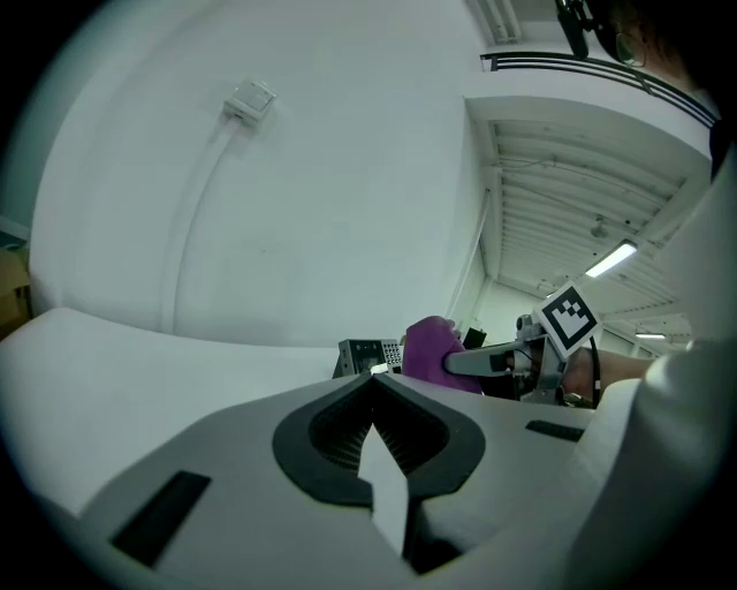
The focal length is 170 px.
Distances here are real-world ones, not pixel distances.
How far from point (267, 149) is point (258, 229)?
0.614ft

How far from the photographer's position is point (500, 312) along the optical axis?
451.8cm

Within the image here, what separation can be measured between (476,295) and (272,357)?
5134mm

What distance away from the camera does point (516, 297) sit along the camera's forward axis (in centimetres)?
434.2

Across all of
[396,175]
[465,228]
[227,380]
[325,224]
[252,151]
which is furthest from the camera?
[465,228]

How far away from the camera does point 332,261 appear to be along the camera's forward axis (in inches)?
20.57

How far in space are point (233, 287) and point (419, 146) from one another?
2.893ft

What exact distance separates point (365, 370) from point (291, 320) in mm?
291

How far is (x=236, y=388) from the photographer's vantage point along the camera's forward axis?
21.4cm

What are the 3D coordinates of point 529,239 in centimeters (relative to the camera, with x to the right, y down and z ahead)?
(286.5, -100.0, 240.9)

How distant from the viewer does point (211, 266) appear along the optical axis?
292 mm

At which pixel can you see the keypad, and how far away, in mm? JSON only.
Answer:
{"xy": [369, 356], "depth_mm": 329}

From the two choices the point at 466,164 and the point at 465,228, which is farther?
the point at 465,228

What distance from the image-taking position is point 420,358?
0.761 ft

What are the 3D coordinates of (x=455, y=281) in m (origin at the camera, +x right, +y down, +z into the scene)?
(0.891, -0.132, 1.709)

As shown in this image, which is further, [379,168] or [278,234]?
[379,168]

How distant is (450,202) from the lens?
102.1cm

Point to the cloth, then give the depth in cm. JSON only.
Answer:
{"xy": [434, 350], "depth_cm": 22.7}

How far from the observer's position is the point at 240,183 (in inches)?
10.95
